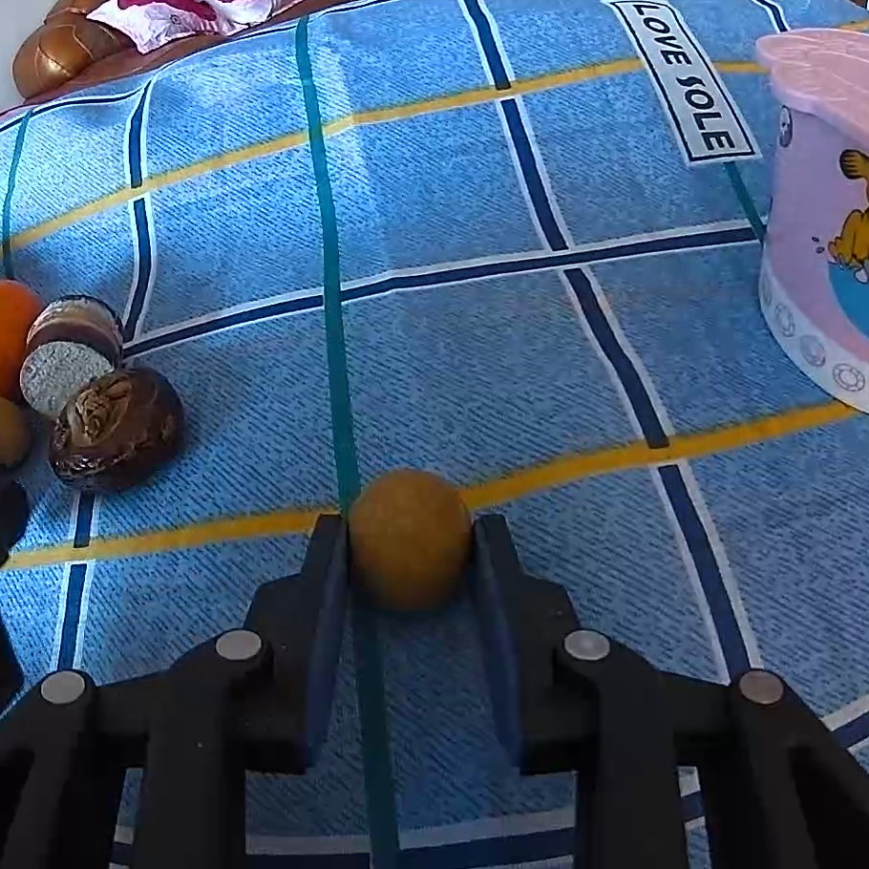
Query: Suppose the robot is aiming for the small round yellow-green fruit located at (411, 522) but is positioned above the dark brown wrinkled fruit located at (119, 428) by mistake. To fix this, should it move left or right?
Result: right
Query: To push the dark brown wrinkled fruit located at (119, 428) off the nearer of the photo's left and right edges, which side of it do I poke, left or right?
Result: right
